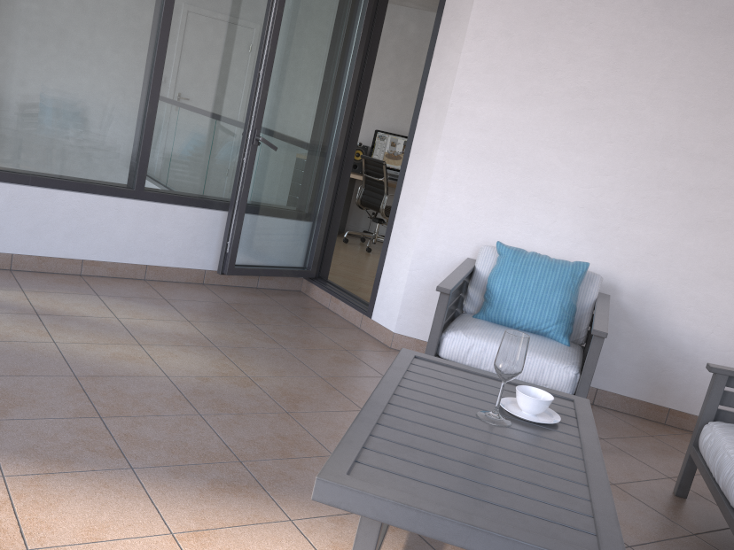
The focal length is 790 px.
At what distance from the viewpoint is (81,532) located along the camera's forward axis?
7.10ft

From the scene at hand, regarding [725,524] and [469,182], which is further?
[469,182]

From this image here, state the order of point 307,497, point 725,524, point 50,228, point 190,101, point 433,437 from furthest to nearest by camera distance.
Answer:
point 190,101 → point 50,228 → point 725,524 → point 307,497 → point 433,437

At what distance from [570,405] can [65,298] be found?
2.78 meters

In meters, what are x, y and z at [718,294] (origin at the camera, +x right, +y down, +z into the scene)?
(1.89, 0.11, 4.29)

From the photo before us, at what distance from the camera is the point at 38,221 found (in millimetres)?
4507

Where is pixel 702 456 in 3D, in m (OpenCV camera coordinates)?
(1.38, 0.75, 3.27)

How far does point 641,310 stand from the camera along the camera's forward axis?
4.38 meters

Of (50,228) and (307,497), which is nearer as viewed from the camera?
(307,497)

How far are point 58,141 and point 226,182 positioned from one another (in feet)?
3.56

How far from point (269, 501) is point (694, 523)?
1.78 meters

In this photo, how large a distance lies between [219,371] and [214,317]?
88cm

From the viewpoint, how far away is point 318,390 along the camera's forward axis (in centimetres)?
372

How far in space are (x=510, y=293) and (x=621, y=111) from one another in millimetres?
1174

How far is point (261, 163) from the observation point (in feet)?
16.2

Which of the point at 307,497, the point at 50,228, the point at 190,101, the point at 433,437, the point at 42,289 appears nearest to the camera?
the point at 433,437

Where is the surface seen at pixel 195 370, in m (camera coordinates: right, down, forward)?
(-0.79, 0.44, 3.60)

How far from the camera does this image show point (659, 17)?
414 cm

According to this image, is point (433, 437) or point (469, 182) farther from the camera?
point (469, 182)

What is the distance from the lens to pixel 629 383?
445cm

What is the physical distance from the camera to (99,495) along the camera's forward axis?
93.4 inches

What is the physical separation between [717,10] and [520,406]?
8.78 ft

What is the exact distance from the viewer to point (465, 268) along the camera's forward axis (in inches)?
165
